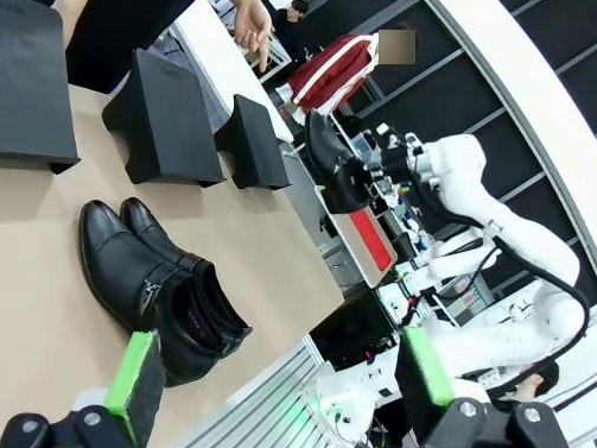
Tell me whether point (x=14, y=325) is closer to the camera than point (x=236, y=328). Return a boolean.

true

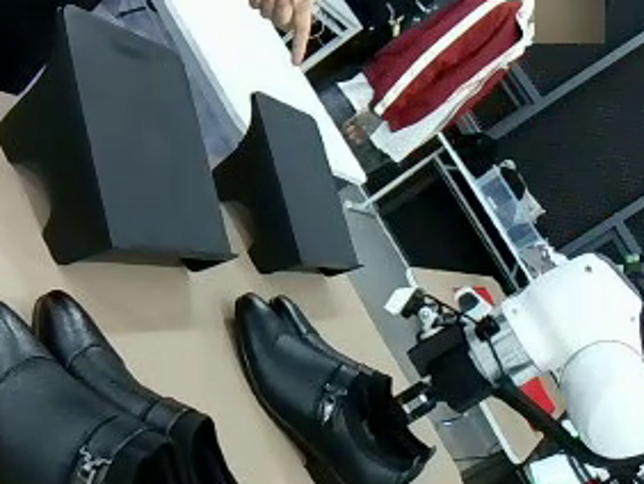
Tell me whether point (x=592, y=414) is closer to the camera than point (x=533, y=195). Return a boolean.

true

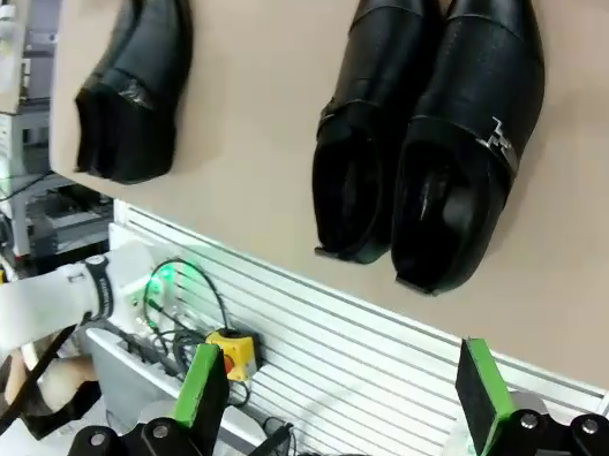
Tell me whether point (x=128, y=150) is closer to the camera than point (x=323, y=401). Return a boolean.

true

